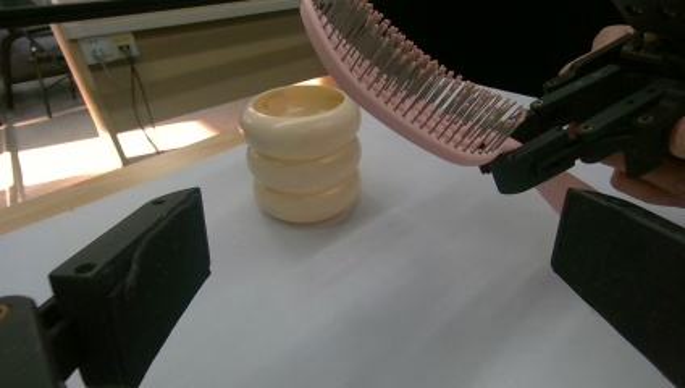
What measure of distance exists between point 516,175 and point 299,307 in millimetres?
164

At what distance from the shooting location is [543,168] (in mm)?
184

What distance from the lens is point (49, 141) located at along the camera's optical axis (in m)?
2.17

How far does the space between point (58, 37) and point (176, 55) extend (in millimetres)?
430

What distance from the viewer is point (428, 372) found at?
0.20 meters

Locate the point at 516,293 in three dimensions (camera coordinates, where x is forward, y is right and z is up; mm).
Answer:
(248, 123, -70)

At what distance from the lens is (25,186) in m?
1.74

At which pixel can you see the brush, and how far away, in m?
(404, 89), 0.157 m

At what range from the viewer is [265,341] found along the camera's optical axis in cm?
22.6

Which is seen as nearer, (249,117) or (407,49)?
(407,49)

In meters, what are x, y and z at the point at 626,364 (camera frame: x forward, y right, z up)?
(0.203, 0.165, -0.099)

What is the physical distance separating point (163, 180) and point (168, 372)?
240 millimetres

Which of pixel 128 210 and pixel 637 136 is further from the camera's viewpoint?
pixel 128 210

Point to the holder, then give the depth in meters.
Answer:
(301, 154), 0.272 meters

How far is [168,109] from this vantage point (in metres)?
1.48

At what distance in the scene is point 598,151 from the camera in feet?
0.57

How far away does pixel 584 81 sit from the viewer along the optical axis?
0.670 ft

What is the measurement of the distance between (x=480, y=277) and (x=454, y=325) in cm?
5.0

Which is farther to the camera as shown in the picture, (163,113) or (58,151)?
(58,151)
